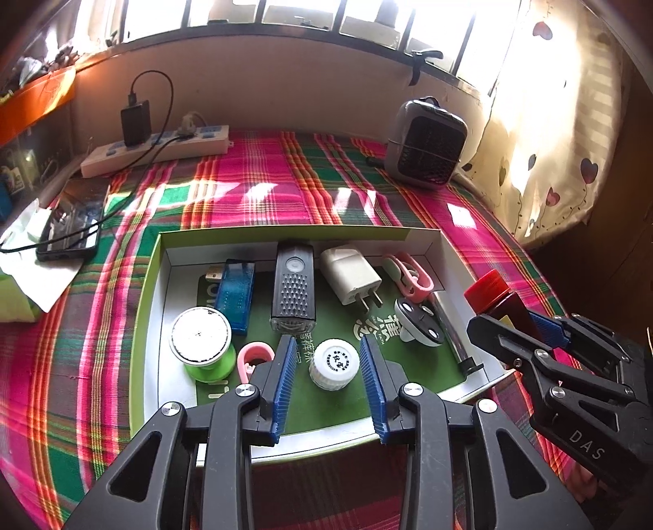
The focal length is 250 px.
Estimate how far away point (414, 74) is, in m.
0.361
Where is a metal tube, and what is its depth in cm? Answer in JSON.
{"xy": [449, 327], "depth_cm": 18.2}
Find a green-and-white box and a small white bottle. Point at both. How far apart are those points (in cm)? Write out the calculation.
Green-and-white box: at (155, 285), depth ~ 13.8 cm
Small white bottle: at (335, 362), depth ~ 13.6 cm
Offset in the image plane ~ 12.4 cm
Depth offset = 13.8 - 13.6 = 0.2 cm
Total distance = sqrt(offset in the image plane**2 + depth offset**2) = sqrt(12.4**2 + 0.2**2) = 12.4 cm
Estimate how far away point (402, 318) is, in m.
0.163
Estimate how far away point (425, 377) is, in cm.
15.9
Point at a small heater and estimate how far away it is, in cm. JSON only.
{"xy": [429, 142], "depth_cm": 30.6}
